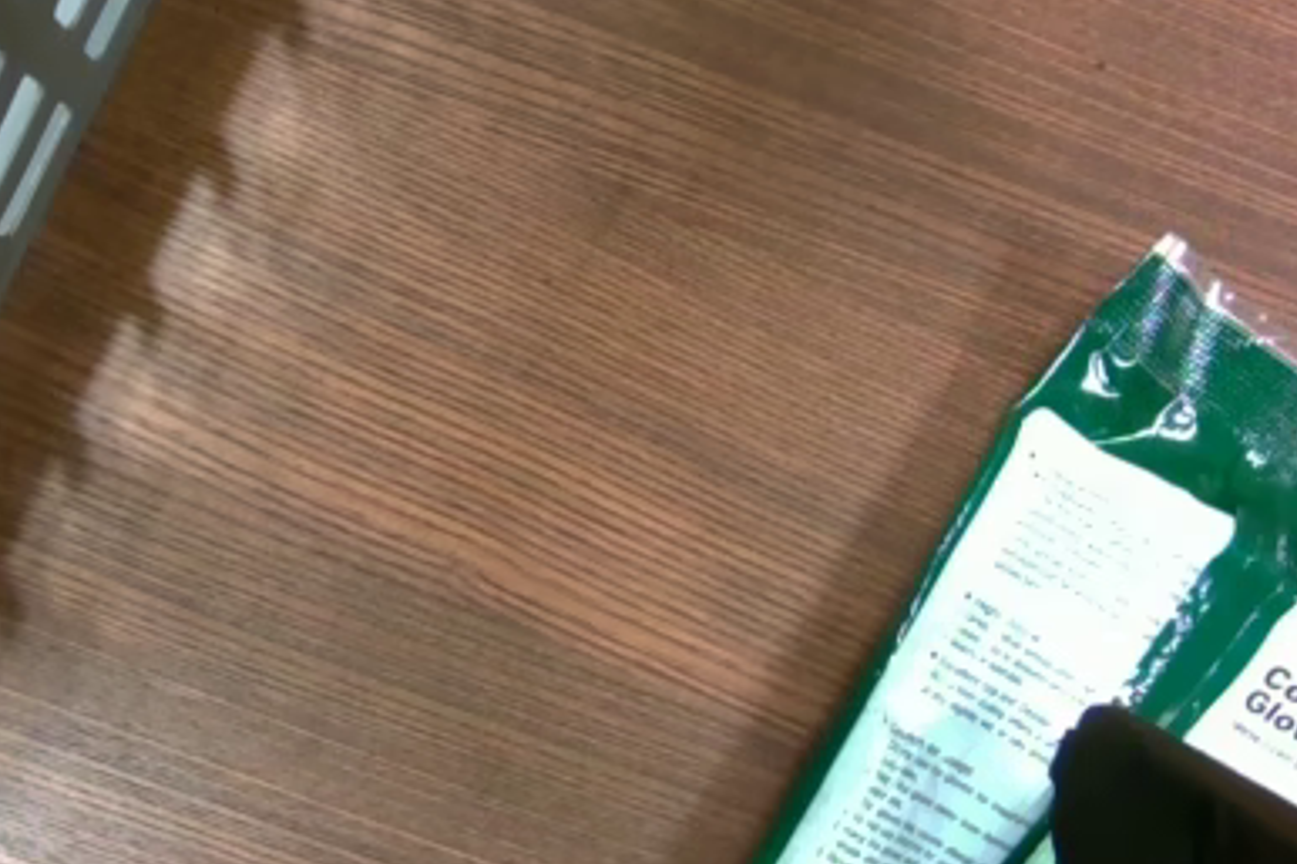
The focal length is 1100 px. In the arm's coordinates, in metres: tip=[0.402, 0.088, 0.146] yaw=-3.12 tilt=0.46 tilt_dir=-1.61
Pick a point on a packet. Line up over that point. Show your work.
Packet: at (1228, 559)
Spot straight below the gripper: (465, 539)
Gap right in the picture ≈ 0.173 m
Gap up in the picture ≈ -0.004 m
Picture right, in the arm's axes = (cos(yaw), sin(yaw)) = (cos(-3.12), sin(-3.12)) = (-1.000, -0.022)
Picture up, in the arm's axes = (-sin(yaw), cos(yaw)) = (0.022, -1.000)
Move = gap right × picture right + gap up × picture up = 0.173 × (-1.000, -0.022) + (-0.004) × (0.022, -1.000) = (-0.173, 0.000) m
Goal = tip + move = (0.402, 0.088) + (-0.173, 0.000) = (0.229, 0.088) m
Length of the move = √((-0.173)² + 0.000²) = 0.173 m
Lined up before moving (within 0.02 m)? 0.173 ≥ 0.02, so no
